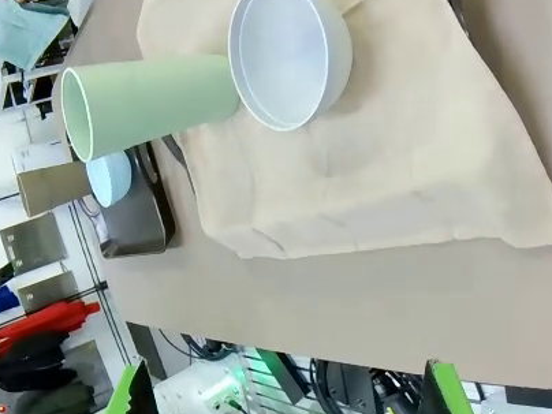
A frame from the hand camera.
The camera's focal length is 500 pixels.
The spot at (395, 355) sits 16.6 inches from the camera.
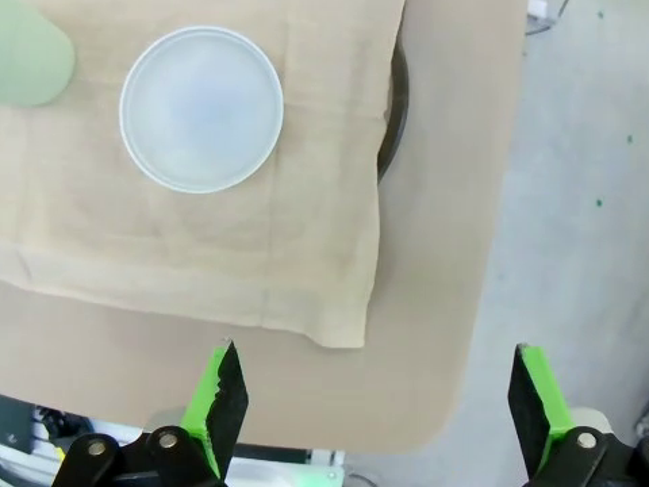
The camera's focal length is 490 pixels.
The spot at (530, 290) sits 55.5 inches from the camera.
